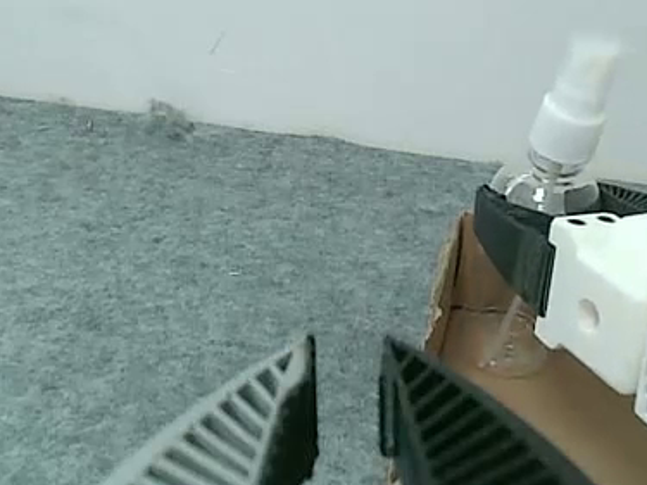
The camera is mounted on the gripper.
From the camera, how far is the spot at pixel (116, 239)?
423 millimeters.

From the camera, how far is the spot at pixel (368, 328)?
368 millimeters.

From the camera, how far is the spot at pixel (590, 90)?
269 millimeters.

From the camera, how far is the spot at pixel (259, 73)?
520 millimeters.

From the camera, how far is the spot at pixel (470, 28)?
474 millimeters.

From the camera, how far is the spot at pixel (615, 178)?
508 millimeters.

